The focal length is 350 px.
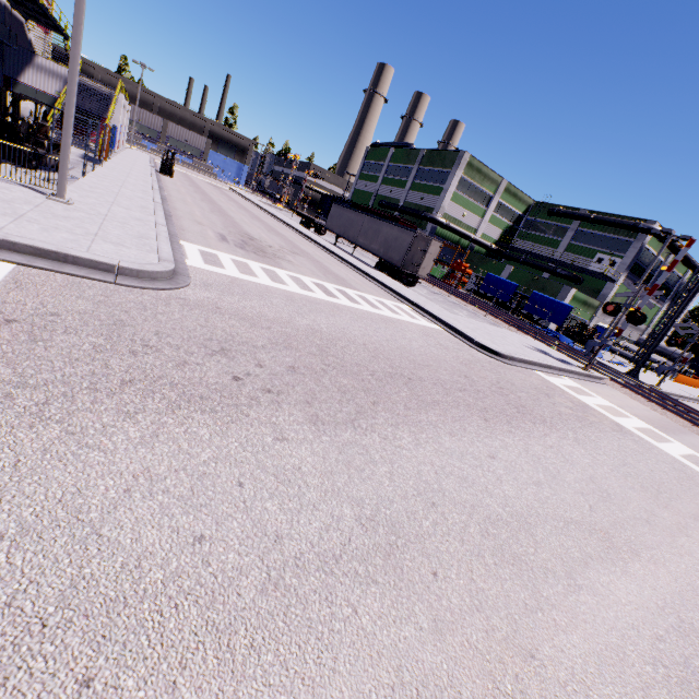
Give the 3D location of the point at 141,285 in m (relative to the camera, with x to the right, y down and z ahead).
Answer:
(-4.06, -1.25, 6.82)

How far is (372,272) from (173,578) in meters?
21.8

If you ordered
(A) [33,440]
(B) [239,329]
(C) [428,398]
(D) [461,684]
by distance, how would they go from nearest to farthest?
(D) [461,684]
(A) [33,440]
(B) [239,329]
(C) [428,398]

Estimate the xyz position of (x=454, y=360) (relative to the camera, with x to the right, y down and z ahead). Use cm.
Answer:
(336, 37, 1114)

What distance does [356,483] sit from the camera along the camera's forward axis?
4109mm

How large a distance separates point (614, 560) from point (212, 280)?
958 cm

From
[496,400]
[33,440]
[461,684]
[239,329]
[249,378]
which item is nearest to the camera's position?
[461,684]

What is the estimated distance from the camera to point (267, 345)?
668cm

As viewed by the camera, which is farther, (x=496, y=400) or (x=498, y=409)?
(x=496, y=400)

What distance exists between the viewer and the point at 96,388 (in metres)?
3.89

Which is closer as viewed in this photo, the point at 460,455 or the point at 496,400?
the point at 460,455

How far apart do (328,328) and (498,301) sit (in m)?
38.8

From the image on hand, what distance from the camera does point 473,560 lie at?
12.2ft

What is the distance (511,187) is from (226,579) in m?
56.7

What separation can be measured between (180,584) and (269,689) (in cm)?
87

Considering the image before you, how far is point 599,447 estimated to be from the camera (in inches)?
346

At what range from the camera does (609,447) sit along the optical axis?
30.0 feet

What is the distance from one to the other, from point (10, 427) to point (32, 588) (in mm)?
1582

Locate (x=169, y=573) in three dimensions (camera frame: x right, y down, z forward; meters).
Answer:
(-1.28, 1.60, 2.49)

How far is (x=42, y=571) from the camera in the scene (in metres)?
2.22

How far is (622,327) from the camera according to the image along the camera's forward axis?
709 inches

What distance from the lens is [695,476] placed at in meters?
9.66

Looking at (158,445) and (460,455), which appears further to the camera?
(460,455)
